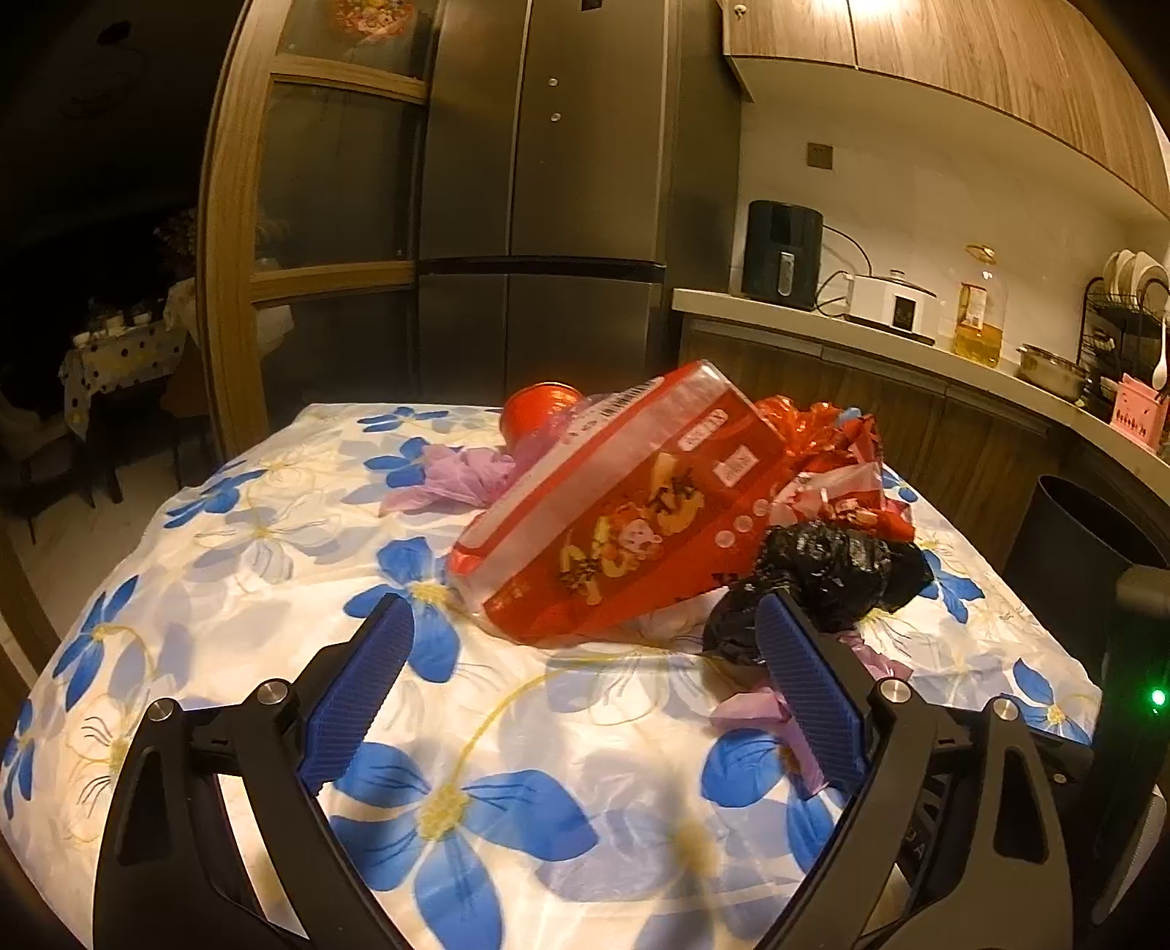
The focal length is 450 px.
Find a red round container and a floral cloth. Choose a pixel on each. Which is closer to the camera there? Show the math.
Red round container: pixel (530, 407), depth: about 36.5 cm
Floral cloth: pixel (562, 793), depth: about 13.1 cm
Compare the depths: 13.1 < 36.5
Answer: floral cloth
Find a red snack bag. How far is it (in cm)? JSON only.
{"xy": [648, 503], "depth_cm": 18.7}
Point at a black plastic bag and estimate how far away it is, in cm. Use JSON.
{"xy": [839, 572], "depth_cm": 16.5}
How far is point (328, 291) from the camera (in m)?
0.95
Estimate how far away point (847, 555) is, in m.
0.17
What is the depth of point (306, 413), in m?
0.51
